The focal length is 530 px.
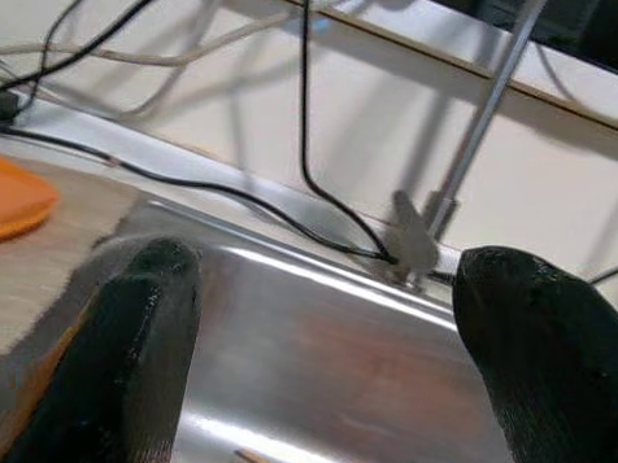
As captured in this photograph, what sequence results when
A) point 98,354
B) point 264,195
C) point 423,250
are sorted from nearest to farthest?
point 98,354, point 423,250, point 264,195

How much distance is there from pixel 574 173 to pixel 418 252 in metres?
0.202

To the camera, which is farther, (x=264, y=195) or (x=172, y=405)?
(x=264, y=195)

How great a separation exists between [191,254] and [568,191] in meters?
0.512

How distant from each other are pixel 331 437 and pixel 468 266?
405 millimetres

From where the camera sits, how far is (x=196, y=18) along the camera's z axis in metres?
0.474

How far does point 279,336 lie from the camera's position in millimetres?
443

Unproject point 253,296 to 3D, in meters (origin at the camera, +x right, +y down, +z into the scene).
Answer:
(-0.046, 0.053, 0.431)

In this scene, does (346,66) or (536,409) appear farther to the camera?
(346,66)

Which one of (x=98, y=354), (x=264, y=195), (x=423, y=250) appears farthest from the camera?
(x=264, y=195)

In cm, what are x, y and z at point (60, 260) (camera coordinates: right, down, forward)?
(-13.0, 1.5, 26.6)

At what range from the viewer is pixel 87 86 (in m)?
0.493

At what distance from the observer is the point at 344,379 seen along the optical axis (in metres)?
0.455

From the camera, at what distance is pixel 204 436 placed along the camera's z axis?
17.06 inches

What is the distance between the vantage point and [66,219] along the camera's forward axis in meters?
0.314

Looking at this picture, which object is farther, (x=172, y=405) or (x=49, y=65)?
(x=49, y=65)

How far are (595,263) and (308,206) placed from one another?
30.1 cm

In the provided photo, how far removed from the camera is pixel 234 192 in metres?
0.508

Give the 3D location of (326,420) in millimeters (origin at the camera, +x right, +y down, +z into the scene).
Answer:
(15, 166, 462)

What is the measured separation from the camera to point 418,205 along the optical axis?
0.527 meters

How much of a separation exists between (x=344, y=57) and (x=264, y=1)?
0.297 feet

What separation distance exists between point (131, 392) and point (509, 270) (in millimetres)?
61

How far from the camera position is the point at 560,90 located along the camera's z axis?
0.463 meters
